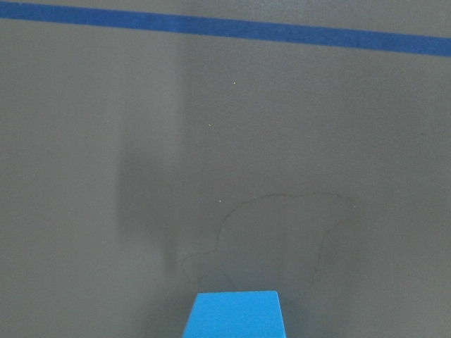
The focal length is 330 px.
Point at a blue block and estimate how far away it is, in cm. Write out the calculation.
Location: (249, 313)
Endpoints: (190, 314), (281, 314)
Apparent size = 281 − 190 = 91 px
Actual size ≈ 4.5 cm
Distance from the camera = focal length × actual size ÷ apparent size = 330 × 4.5 ÷ 91 = 16.3 cm
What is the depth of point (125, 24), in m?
0.20
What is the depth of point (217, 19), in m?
0.19
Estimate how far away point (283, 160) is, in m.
0.20
